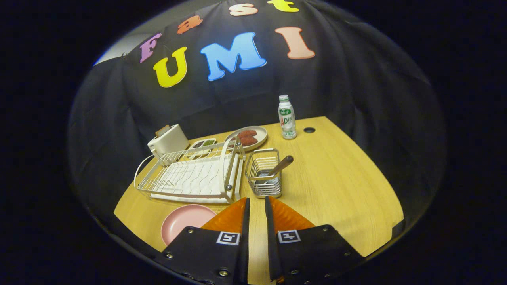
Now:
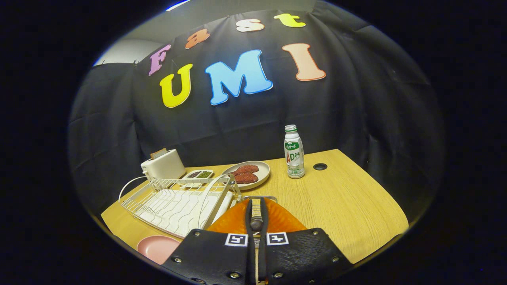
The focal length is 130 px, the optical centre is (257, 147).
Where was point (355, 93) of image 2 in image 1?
[342, 70]
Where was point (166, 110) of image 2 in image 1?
[163, 90]
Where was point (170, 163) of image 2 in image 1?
[175, 137]
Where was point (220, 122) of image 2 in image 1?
[218, 95]
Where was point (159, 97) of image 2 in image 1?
[154, 80]
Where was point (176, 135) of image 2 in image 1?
[175, 112]
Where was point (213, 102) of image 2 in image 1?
[210, 78]
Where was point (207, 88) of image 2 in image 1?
[204, 66]
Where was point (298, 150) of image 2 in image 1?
[290, 115]
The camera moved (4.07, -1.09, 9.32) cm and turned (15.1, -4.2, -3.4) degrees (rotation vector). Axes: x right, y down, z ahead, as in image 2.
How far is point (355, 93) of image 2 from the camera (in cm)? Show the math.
Same point in image 1: (342, 70)
Lens distortion: too large to triangulate
Depth ≈ 49.1 cm
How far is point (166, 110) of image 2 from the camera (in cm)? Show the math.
Same point in image 1: (163, 90)
Lens distortion: too large to triangulate
Depth ≈ 69.0 cm
